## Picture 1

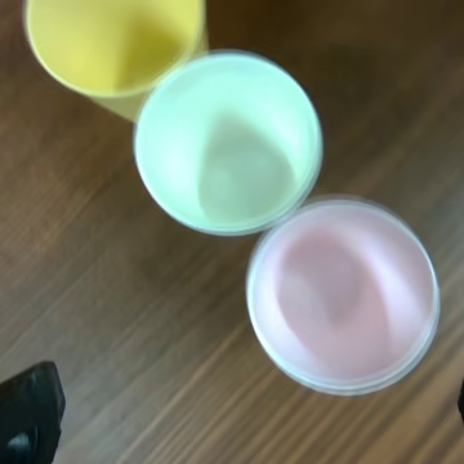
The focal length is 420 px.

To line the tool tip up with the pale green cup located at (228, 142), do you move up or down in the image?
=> Up.
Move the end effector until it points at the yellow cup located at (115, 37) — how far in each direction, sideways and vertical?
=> 9.0 cm left, then 7.3 cm up.
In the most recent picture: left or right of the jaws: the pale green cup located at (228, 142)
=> Left.
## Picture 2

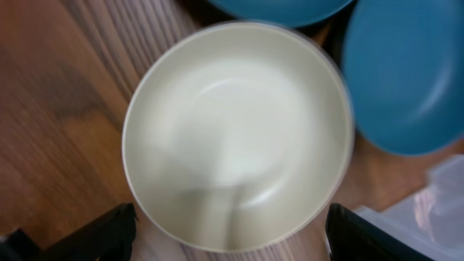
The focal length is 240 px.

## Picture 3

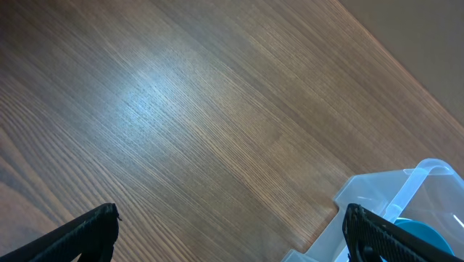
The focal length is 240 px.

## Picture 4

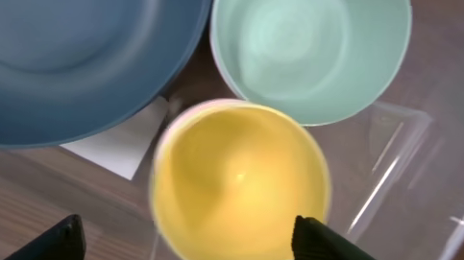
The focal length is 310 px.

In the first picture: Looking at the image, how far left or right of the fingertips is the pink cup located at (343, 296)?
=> 4.1 cm right.
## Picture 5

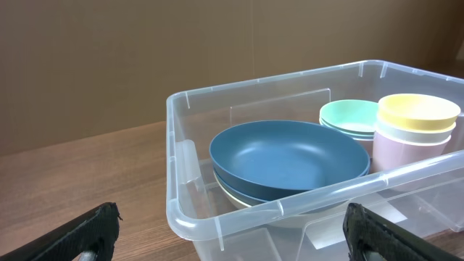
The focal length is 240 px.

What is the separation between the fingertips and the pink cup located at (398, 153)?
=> Roughly 26.9 cm.
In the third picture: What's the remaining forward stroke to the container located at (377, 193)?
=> Roughly 21.2 cm.
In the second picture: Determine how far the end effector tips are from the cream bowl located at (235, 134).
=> Roughly 15.5 cm.
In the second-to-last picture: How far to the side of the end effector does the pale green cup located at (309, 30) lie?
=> 8.2 cm right.
